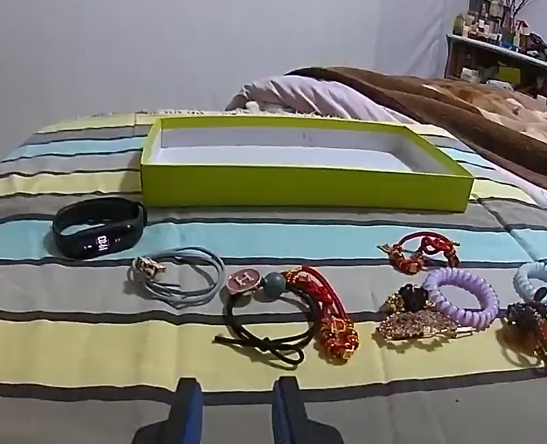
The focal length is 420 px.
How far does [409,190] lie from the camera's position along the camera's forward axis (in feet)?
1.10

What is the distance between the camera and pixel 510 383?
18.3 cm

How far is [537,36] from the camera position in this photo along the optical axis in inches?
74.44

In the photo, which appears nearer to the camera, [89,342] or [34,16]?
[89,342]

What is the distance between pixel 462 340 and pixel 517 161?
0.66 m

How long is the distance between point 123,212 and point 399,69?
2134 mm

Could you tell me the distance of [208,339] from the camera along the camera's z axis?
0.20 meters

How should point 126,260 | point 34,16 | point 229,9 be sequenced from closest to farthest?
point 126,260
point 34,16
point 229,9

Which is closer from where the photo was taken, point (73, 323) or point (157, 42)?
point (73, 323)

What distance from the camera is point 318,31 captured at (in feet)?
5.52

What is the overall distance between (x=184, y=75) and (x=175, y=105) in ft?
0.37

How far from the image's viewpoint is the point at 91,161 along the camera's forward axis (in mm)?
394

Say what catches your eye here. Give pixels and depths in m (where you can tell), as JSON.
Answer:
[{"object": "red woven bracelet", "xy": [326, 313]}, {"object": "lime-green open tray", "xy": [302, 185], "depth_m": 0.319}, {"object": "gold hair clip", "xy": [413, 324], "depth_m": 0.210}, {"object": "black fitness band", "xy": [99, 227]}, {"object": "red knotted bracelet", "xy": [421, 250]}, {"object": "purple spiral tie", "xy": [460, 295]}]

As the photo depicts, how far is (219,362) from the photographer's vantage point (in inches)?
7.26

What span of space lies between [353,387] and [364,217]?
17.0 centimetres

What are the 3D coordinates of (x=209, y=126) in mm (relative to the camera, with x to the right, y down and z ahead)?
(-66, -102, 437)

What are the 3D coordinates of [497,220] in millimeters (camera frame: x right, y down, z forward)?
(204, -7, 349)

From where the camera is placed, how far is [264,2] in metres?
1.47
